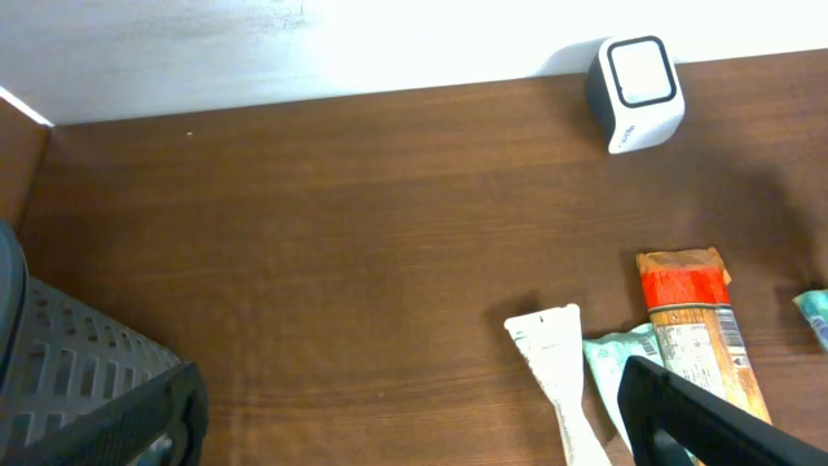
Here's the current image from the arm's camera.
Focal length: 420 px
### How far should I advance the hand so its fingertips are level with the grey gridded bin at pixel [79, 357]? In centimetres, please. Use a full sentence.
The forward offset of the grey gridded bin at pixel [79, 357] from the gripper's fingertips along the tool axis is 14.2 centimetres.

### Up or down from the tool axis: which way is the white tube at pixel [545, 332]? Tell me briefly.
You'd move down.

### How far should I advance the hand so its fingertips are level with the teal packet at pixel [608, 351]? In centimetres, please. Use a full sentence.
The forward offset of the teal packet at pixel [608, 351] from the gripper's fingertips along the tool axis is 26.4 centimetres.

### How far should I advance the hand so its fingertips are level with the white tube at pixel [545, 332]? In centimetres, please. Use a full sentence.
The forward offset of the white tube at pixel [545, 332] from the gripper's fingertips along the tool axis is 27.6 centimetres.

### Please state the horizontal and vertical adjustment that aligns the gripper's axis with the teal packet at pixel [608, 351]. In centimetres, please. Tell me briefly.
Shift 19.9 centimetres right and 22.6 centimetres down.

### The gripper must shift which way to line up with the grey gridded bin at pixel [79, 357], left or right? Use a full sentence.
In the photo, the grey gridded bin at pixel [79, 357] is found to the left of the gripper.

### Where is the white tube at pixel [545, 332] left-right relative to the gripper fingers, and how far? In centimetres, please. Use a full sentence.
The horizontal offset in the image from the tool tip to the white tube at pixel [545, 332] is 13.4 centimetres right.

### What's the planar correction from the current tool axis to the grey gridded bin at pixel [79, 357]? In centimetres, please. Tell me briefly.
You'd move 22.5 centimetres left and 12.5 centimetres down.

